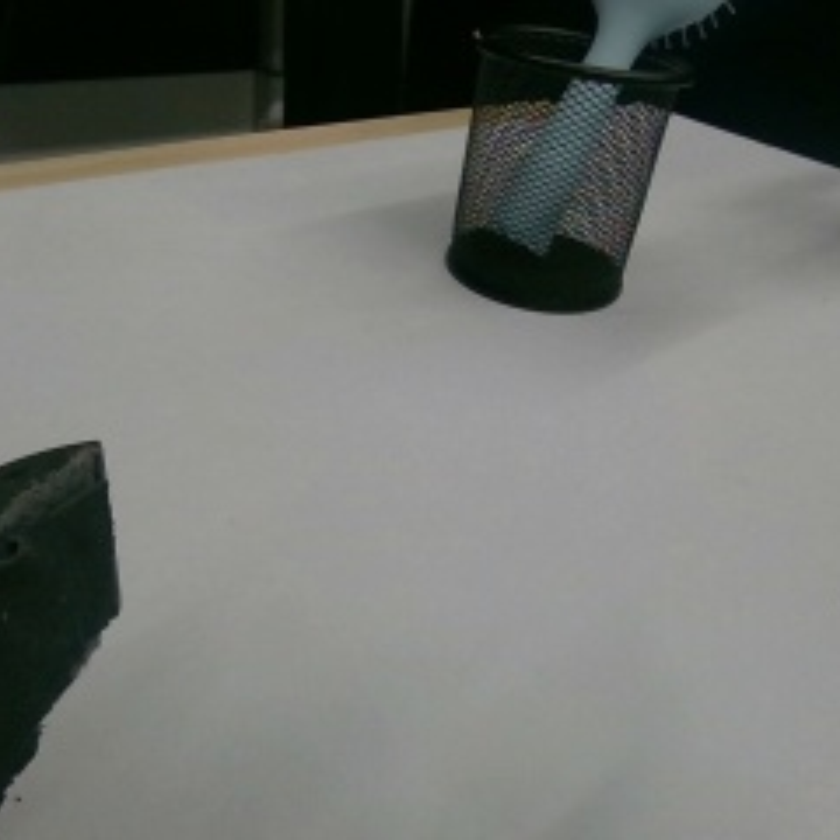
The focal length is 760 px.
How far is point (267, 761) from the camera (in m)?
0.155
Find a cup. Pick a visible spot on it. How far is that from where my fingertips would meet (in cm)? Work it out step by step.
Where the fingertips would meet: pixel (481, 470), depth ≈ 11.4 cm
Cup: pixel (568, 124), depth ≈ 28.7 cm
Ahead = object depth - fingertip depth = 28.7 - 11.4 = 17.3 cm
Right of the fingertips ≈ 4.8 cm
Down from the fingertips ≈ -12.0 cm
Distance = √(ahead² + right² + down²) = √(17.3² + 4.8² + (-12.0)²) = 21.6 cm
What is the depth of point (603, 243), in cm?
32.0
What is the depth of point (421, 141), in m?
0.509
